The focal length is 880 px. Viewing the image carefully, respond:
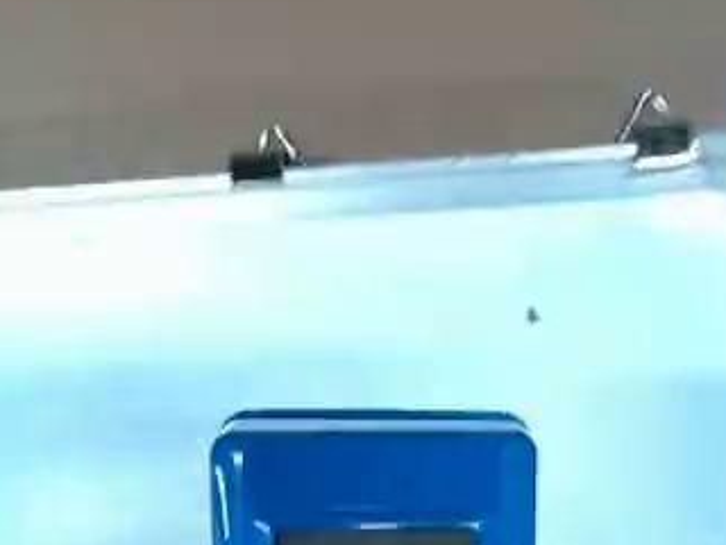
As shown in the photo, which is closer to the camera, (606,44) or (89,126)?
(606,44)

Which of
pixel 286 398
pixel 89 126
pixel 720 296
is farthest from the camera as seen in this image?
pixel 89 126

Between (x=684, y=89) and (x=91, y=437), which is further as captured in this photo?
(x=91, y=437)

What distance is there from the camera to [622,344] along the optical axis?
0.815 feet

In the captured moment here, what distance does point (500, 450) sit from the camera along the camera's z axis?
13.1 centimetres

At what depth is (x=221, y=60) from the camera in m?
0.286

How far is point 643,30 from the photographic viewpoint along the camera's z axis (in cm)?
26.0

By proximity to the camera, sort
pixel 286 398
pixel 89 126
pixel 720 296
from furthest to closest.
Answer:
pixel 89 126 > pixel 286 398 > pixel 720 296

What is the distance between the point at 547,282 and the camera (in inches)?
9.94

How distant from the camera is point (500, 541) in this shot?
0.429 ft

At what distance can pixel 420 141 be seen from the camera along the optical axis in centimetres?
27.2

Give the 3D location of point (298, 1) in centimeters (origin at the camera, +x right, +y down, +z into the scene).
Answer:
(-2.0, -8.5, 28.1)

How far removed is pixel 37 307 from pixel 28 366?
0.062ft

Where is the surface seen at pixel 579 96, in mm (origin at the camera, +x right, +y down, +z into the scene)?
(66, -53, 263)

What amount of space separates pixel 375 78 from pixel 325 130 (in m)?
0.022

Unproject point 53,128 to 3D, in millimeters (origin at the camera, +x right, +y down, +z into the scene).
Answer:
(-100, -47, 296)

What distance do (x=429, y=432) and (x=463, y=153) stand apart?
0.497 ft

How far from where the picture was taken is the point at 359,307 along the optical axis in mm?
264

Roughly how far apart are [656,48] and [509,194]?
0.210 feet

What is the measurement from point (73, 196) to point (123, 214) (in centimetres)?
1.6

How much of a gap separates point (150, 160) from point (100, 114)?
0.023 m

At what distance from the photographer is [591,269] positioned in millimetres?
250
